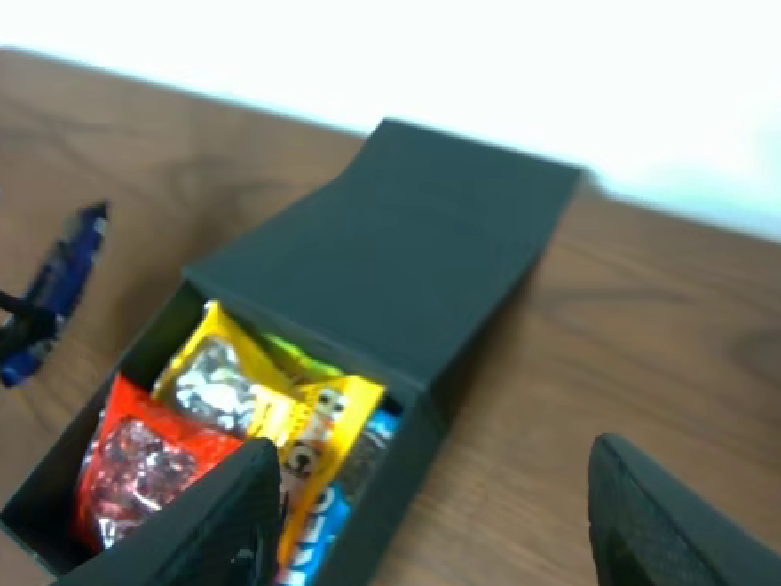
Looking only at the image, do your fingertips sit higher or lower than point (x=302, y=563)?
In the image, the fingertips appear higher than point (x=302, y=563).
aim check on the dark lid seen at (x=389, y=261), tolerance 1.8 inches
No
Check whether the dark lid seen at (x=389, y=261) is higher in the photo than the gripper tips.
Yes.
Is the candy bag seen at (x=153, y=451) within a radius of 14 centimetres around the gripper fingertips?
No
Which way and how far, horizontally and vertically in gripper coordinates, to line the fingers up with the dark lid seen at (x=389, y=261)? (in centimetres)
Aligning the claw with the dark lid seen at (x=389, y=261) in the tool frame takes 2.9 centimetres to the left and 9.8 centimetres down.
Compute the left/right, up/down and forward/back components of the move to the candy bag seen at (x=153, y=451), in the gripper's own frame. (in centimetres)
It's 16.4 centimetres to the left, 17.0 centimetres down and 19.3 centimetres forward in the gripper's frame.
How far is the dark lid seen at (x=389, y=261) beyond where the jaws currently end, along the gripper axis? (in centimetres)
It's 31.2 centimetres.
